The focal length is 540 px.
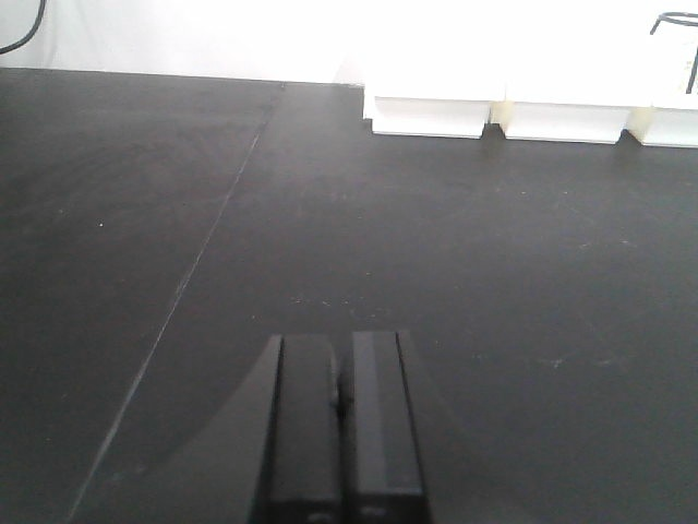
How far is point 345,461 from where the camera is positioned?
3.13 inches

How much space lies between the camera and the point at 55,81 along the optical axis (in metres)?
0.77

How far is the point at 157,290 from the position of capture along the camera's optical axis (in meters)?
0.38

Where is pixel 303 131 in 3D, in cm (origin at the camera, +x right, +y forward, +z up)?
(-4.0, 64.5, 12.9)

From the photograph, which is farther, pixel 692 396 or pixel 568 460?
pixel 692 396

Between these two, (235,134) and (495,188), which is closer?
(495,188)

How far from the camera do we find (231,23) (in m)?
0.78

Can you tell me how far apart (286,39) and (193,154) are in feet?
0.99

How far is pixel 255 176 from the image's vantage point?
53.9 centimetres

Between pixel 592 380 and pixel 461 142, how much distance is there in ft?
1.20

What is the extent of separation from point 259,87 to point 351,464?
0.76 meters

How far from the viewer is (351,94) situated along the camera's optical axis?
2.528 feet

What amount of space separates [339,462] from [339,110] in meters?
0.66

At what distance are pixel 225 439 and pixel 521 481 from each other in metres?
0.23

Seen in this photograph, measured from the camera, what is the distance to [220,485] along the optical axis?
6.7 centimetres

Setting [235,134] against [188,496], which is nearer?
[188,496]

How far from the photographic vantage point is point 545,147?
2.018ft

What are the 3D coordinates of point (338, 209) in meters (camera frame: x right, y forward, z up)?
(0.001, 0.486, 0.027)

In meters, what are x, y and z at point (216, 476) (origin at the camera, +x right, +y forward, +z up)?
(-0.015, 0.069, -0.030)

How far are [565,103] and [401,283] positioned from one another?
13.16 inches

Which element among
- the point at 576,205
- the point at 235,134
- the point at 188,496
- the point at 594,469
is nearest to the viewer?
the point at 188,496

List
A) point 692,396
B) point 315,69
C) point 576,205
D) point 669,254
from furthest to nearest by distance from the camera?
point 315,69, point 576,205, point 669,254, point 692,396

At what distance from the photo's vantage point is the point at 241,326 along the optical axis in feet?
1.14
